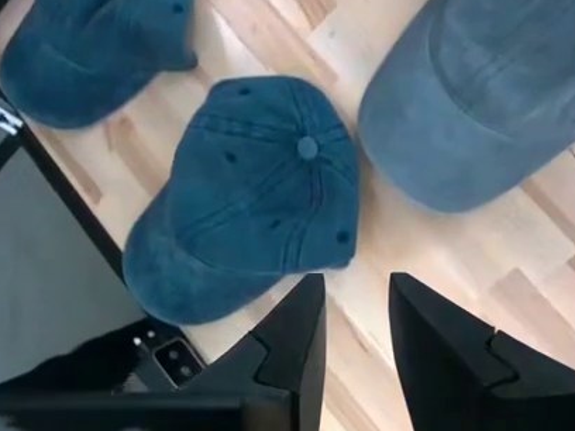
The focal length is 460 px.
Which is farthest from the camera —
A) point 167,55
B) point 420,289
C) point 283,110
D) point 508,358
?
point 167,55

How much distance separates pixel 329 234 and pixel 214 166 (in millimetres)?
113

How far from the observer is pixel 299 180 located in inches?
14.22

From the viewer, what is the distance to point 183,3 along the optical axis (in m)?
0.42

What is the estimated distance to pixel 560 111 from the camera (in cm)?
29.9

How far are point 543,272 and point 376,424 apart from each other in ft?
0.65

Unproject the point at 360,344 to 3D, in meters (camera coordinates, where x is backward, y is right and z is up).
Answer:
(-0.402, 0.065, -0.115)

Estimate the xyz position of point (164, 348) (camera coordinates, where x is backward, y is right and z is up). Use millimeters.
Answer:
(-426, -111, -121)

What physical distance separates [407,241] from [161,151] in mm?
258

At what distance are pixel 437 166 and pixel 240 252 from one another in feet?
0.56

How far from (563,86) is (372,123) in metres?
0.14

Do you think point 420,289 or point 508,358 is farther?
point 420,289

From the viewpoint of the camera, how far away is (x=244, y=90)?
1.229ft

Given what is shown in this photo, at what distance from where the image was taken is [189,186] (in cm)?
39.0

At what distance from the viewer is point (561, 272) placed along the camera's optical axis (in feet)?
1.14

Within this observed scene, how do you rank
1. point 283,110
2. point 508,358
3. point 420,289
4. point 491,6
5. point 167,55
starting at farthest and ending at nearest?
point 167,55 > point 283,110 > point 491,6 > point 420,289 > point 508,358

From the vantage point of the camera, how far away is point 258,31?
0.43m

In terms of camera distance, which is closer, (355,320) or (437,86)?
(437,86)

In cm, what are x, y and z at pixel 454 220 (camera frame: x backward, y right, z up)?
(-37.0, 13.9, -0.4)

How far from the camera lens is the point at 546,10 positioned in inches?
11.63

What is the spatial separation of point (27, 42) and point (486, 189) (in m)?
0.46

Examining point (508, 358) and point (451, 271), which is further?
point (451, 271)

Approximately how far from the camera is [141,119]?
0.48 metres
